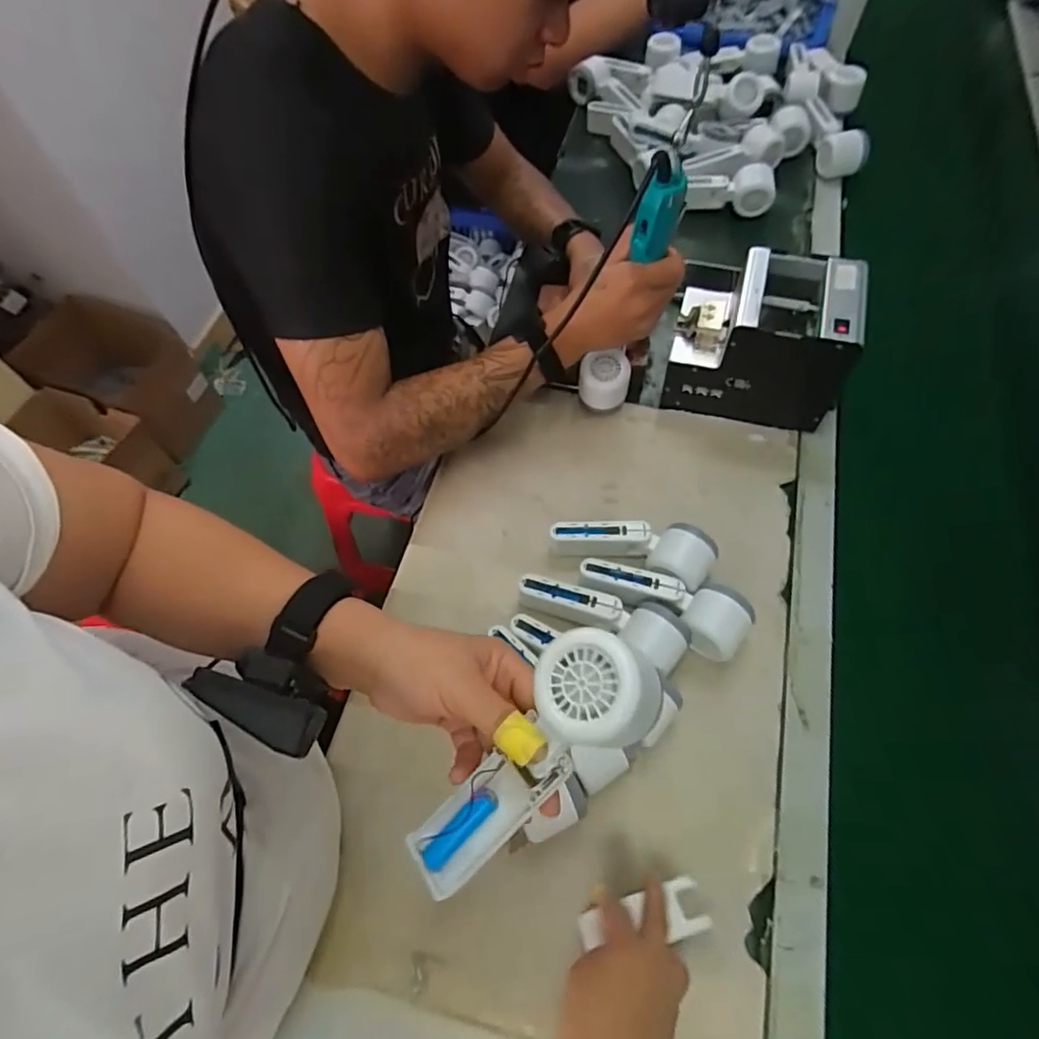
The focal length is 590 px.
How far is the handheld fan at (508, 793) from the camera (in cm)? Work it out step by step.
Endpoints: (625, 643), (436, 901)
Actual size ≈ 17.3 cm
Apparent size = sqrt((625 - 436)^2 + (901 - 643)^2) = 320 px
Distance from the camera = focal length * actual size / apparent size = 590 * 17.3 / 320 = 31.9 cm
